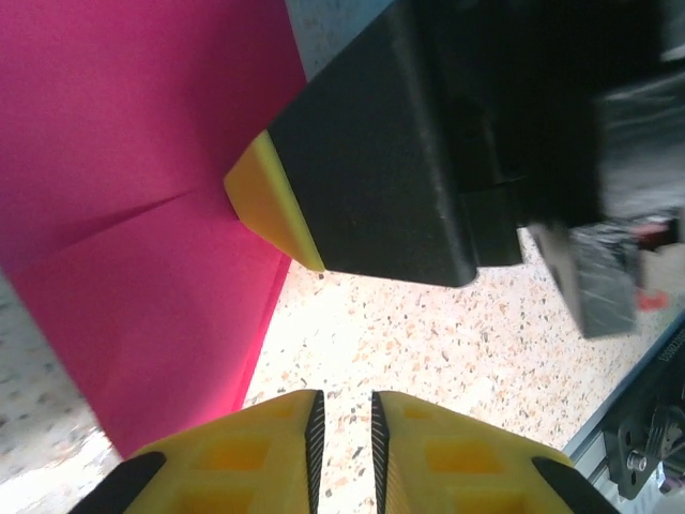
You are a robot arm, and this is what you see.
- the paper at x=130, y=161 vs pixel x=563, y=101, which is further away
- the paper at x=130, y=161
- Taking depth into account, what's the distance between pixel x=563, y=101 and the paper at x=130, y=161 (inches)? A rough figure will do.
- around 4 inches
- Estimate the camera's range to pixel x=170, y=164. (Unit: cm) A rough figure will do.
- around 11 centimeters
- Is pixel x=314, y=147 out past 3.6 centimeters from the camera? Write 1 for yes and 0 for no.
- 1
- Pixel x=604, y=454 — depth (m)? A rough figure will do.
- around 0.27 meters
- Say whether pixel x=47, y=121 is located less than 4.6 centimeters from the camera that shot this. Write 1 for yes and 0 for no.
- 0
